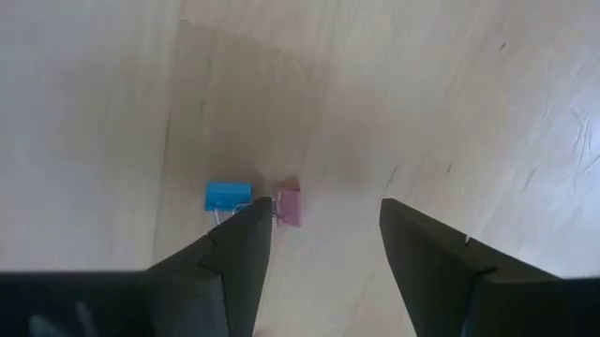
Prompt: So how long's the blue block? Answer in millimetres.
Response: 15 mm.

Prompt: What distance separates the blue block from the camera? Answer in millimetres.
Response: 102 mm.

